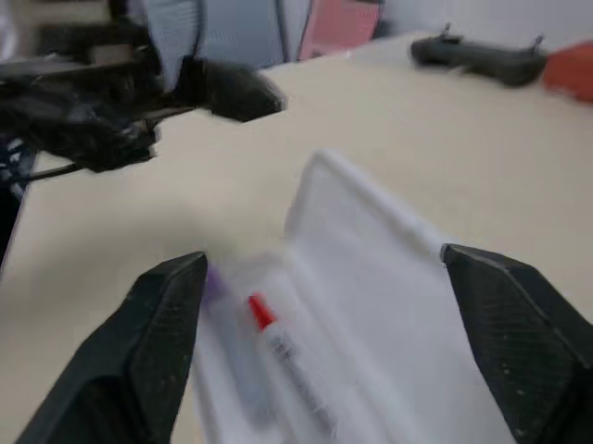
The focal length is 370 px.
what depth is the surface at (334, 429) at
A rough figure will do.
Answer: Estimated at 19 cm.
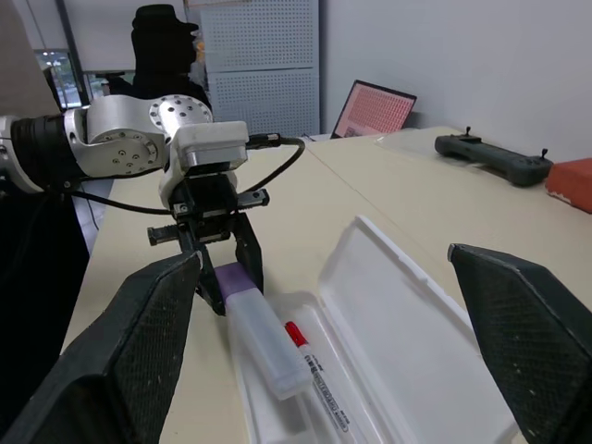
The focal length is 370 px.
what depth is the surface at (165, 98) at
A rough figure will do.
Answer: Estimated at 31 cm.
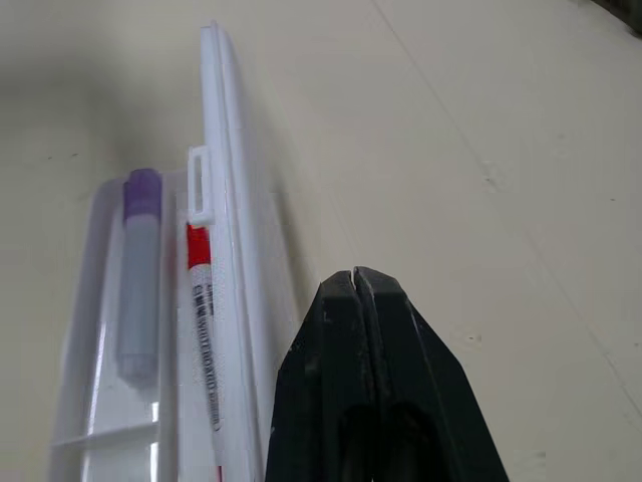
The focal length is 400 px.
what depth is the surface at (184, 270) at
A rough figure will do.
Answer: Estimated at 21 cm.
